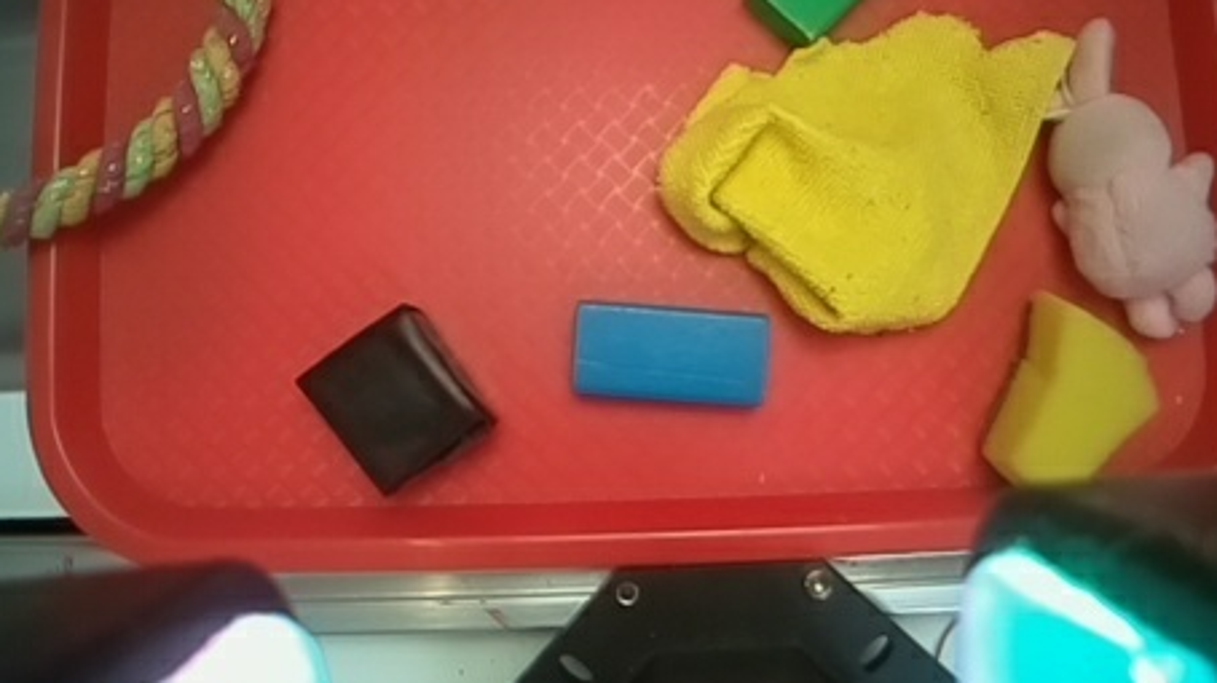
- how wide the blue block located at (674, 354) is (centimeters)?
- Probably around 3.1 centimeters.
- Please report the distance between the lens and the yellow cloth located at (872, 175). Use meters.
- It's 0.287 meters away.
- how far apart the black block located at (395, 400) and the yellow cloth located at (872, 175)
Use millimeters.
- Best guess: 170 millimeters.
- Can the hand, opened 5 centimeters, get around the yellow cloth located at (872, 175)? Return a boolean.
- False
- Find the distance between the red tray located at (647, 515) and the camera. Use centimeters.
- It's 28.9 centimeters away.
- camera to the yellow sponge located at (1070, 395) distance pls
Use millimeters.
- 285 millimeters from the camera.
